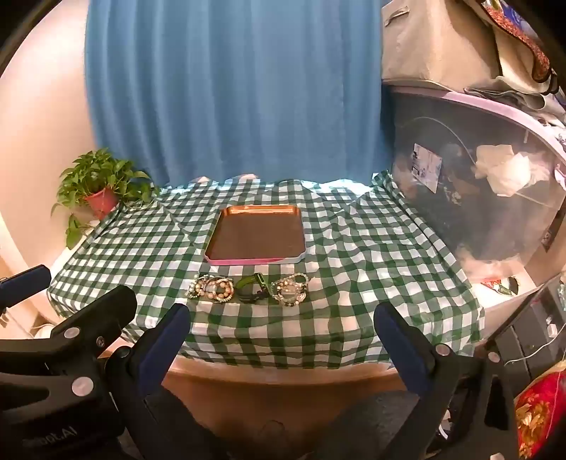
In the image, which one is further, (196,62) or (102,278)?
(196,62)

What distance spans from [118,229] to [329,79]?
91.7 cm

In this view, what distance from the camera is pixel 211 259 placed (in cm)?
52.3

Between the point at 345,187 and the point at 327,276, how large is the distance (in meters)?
0.488

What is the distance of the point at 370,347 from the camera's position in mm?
373

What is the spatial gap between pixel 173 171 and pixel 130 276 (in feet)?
1.669

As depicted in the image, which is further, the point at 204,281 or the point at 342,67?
the point at 342,67

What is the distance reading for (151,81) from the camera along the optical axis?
561 millimetres

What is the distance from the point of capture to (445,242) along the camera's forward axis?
1.543 ft

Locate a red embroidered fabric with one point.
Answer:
(538, 414)

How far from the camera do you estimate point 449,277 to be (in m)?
0.428

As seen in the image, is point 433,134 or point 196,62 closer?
point 433,134

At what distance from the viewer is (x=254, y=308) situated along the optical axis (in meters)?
0.409

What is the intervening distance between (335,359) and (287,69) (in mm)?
828

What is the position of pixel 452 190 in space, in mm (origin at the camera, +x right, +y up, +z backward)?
(428, 126, -410)

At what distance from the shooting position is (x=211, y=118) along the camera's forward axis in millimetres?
682

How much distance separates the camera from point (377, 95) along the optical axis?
22.24 inches

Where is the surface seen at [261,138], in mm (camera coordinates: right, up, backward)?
(-72, 364, -715)
